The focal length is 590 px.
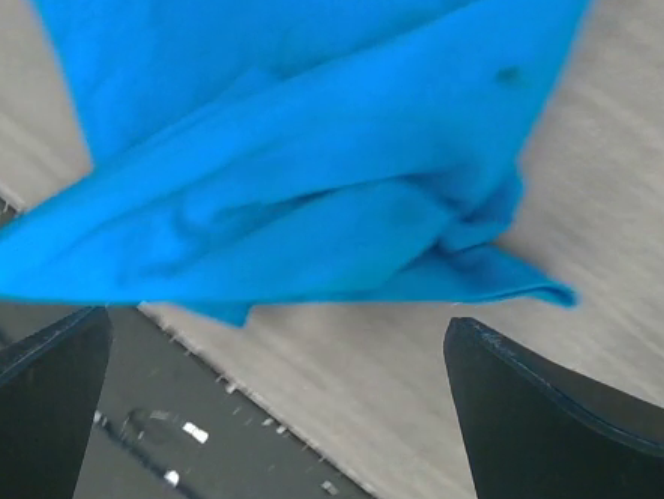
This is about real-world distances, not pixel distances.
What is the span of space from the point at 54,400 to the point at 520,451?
87 mm

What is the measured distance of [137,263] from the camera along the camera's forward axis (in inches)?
9.75

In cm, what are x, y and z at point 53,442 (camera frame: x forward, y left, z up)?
(11.0, 5.5, -3.8)

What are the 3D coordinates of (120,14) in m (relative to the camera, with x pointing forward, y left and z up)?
(0.265, 0.098, 0.109)

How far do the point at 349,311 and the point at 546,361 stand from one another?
161mm

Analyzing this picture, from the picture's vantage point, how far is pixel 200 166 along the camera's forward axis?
23.7cm

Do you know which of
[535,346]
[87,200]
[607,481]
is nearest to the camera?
[607,481]

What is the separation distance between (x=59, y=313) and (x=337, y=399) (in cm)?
14.2

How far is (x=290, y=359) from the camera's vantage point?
0.273 m

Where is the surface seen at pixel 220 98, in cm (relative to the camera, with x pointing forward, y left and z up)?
(25.6, 4.9, 6.6)

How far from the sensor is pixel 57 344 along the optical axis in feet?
0.369

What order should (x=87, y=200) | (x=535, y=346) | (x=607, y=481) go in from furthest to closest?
(x=535, y=346), (x=87, y=200), (x=607, y=481)

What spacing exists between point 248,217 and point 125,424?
127mm

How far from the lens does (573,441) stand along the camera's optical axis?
86 mm

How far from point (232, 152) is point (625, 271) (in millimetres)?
172

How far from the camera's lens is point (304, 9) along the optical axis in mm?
256

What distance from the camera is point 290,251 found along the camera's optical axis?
9.22 inches

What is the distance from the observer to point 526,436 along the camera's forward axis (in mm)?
102

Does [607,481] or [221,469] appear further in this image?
[221,469]

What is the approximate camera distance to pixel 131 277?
24.7 centimetres

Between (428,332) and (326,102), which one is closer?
(326,102)

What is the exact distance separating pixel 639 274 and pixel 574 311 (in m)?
0.030
